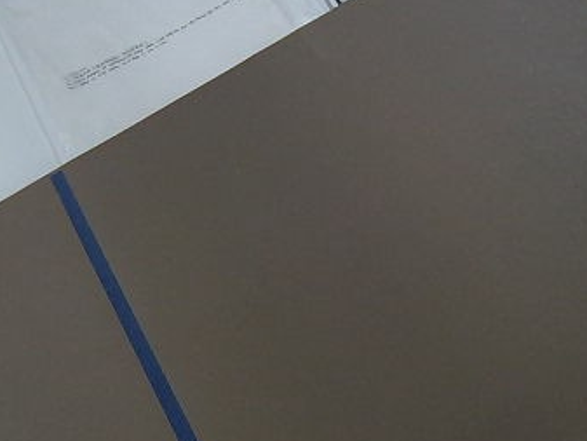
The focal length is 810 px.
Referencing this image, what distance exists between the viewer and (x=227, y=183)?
56.6 cm

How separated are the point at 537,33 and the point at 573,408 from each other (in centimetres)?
27.0

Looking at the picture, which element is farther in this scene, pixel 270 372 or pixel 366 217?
pixel 366 217

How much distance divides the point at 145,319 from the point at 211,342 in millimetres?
49

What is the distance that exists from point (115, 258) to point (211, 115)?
126 millimetres

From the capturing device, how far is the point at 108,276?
550mm

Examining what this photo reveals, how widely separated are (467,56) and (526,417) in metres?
0.261

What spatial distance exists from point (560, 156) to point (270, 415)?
0.817 ft

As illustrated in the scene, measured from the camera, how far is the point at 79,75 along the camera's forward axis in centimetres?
78.7

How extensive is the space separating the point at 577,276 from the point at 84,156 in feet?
1.165

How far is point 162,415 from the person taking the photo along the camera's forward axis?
495mm

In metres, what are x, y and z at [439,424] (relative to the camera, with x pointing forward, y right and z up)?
(0.457, 0.084, -0.117)

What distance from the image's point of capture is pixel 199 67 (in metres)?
0.760

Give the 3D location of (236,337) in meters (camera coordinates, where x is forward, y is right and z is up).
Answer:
(0.510, -0.036, -0.074)

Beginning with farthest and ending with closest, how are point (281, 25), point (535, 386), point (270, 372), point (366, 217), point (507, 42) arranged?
point (281, 25) > point (507, 42) > point (366, 217) > point (270, 372) > point (535, 386)

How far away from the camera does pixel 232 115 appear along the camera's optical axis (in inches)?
23.34

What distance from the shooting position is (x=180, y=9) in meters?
0.799

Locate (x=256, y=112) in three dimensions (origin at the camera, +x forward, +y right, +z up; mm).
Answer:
(590, -26, 78)

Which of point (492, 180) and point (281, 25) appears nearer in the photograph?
point (492, 180)

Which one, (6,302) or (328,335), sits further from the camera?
(6,302)

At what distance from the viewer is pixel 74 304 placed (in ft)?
1.790

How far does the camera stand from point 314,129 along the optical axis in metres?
0.573

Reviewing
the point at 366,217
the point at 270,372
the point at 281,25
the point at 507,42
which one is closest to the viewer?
the point at 270,372
